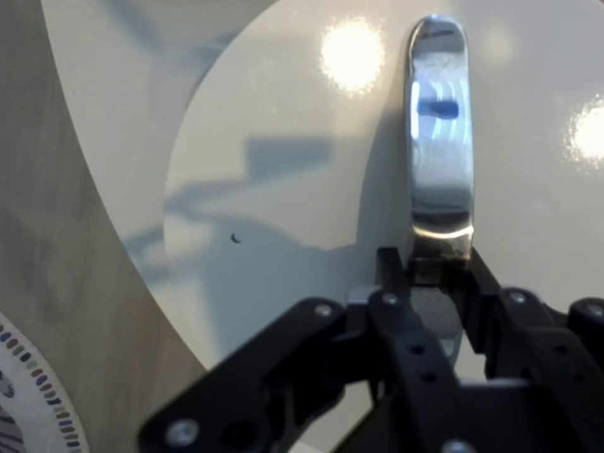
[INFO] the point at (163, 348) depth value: 1.354 meters.
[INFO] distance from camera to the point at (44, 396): 1.476 meters.
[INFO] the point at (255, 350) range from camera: 0.105 meters.
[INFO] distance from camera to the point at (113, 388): 1.428 meters.
